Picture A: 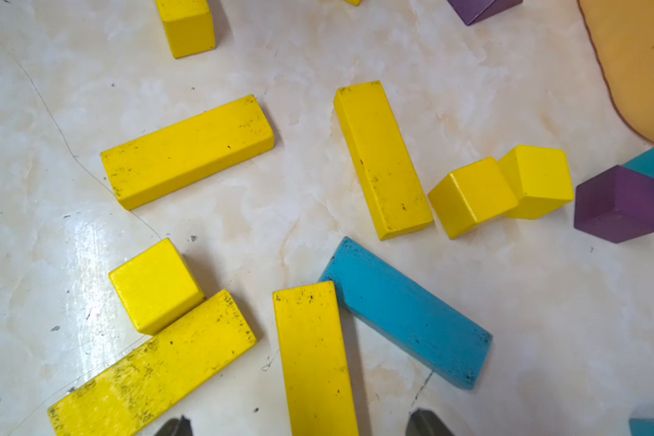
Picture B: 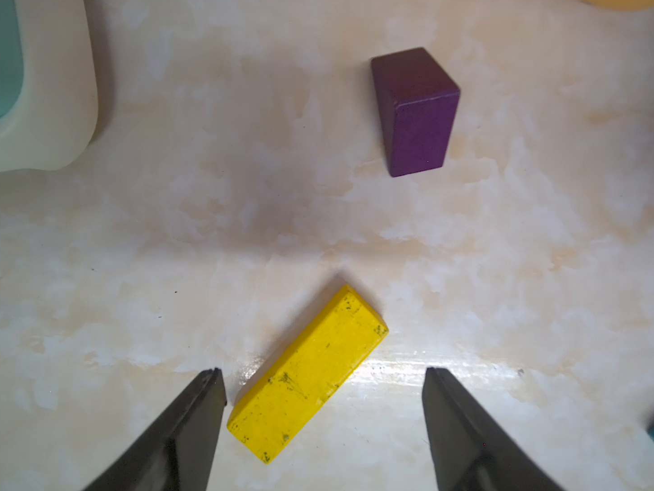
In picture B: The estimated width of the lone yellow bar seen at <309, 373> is three centimetres.
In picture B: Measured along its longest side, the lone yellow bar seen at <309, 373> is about nine centimetres.
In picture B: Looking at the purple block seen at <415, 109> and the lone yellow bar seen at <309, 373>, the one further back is the lone yellow bar.
